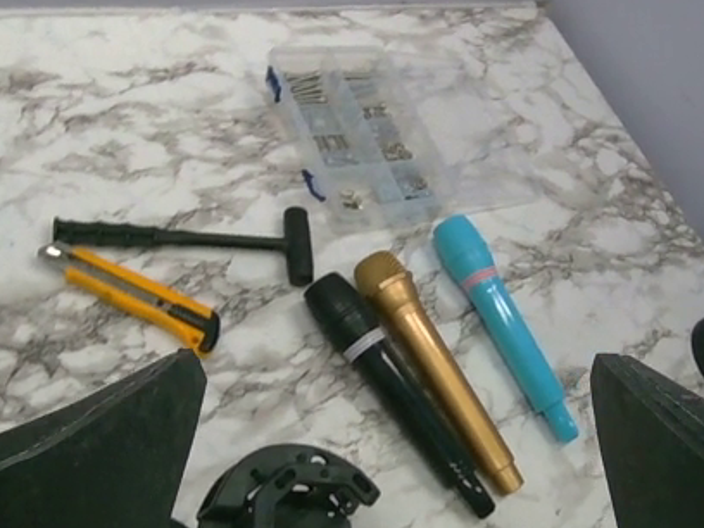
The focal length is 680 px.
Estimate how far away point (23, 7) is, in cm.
60.7
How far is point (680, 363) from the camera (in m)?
0.750
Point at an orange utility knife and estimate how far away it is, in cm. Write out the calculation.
Location: (132, 292)
Opposite edges: (50, 245), (216, 338)
Span in pixels = √((216 − 50)² + (338 − 245)²) = 190 px
Actual span ≈ 14.0 cm
Depth = focal length × actual span ÷ span in pixels = 680 × 14.0 ÷ 190 = 50.1 cm
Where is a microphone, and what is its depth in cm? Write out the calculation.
Location: (461, 245)
Opposite edges: (445, 222), (574, 436)
Span in pixels = √((574 − 445)² + (436 − 222)²) = 250 px
Actual span ≈ 23.3 cm
Depth = focal length × actual span ÷ span in pixels = 680 × 23.3 ÷ 250 = 63.4 cm
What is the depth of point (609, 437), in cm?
13.5
